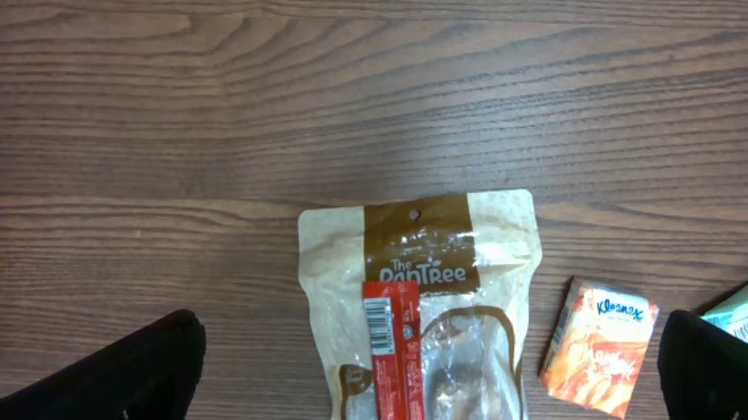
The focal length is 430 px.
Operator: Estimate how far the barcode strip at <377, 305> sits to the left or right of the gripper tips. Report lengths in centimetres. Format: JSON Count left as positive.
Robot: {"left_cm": 2.7}
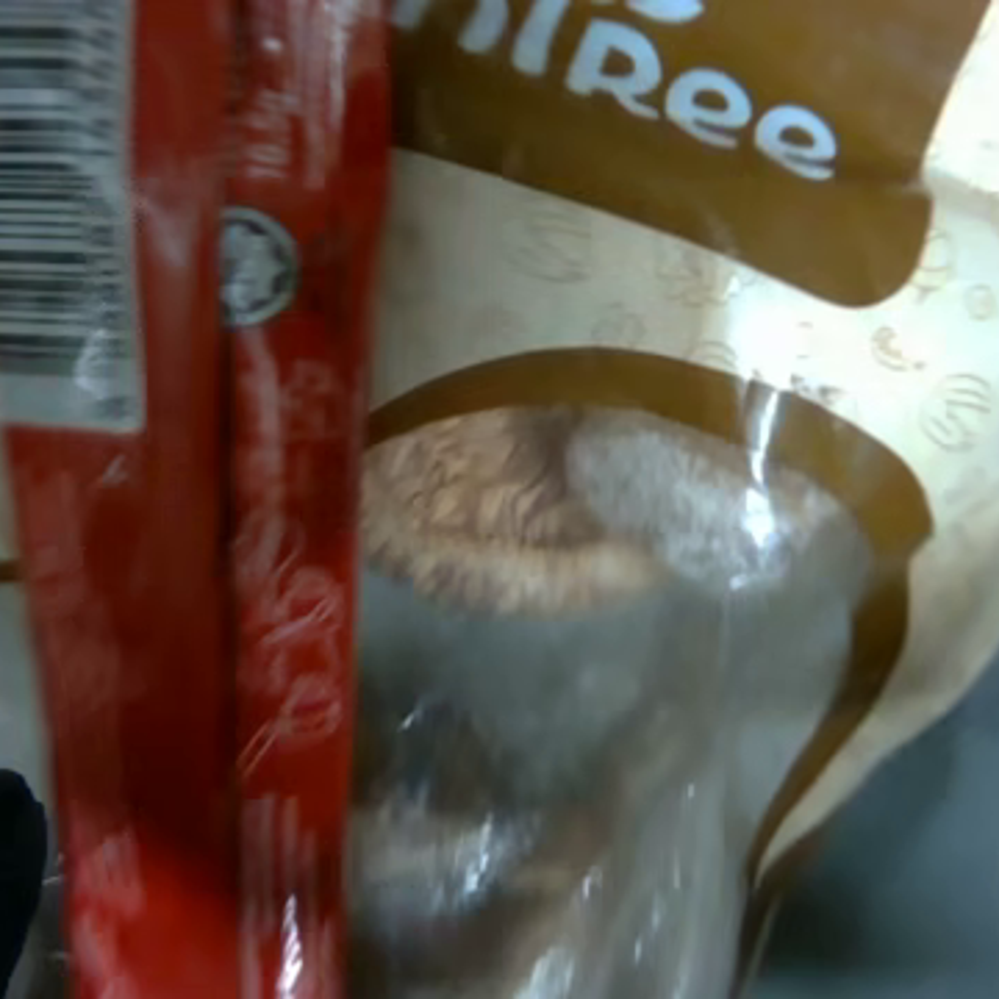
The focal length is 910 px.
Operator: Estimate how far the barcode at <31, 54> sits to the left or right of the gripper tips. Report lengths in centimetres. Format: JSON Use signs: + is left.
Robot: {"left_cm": 3.1}
